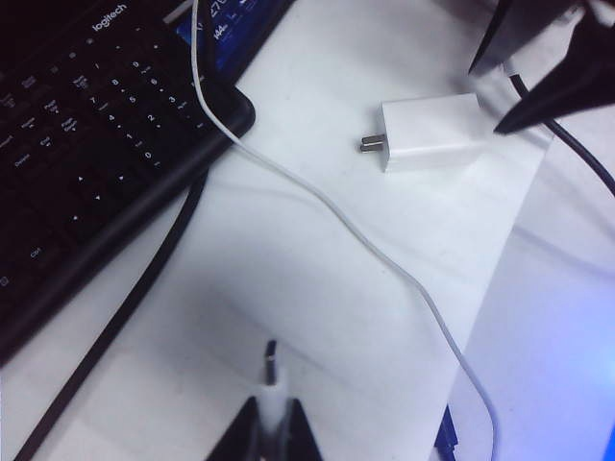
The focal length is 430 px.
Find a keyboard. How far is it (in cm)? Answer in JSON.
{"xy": [108, 133], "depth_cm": 29.5}
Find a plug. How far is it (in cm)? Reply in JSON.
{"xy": [428, 132], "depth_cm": 29.0}
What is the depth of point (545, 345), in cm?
32.8
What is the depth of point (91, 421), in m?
0.275
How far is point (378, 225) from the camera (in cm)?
30.8
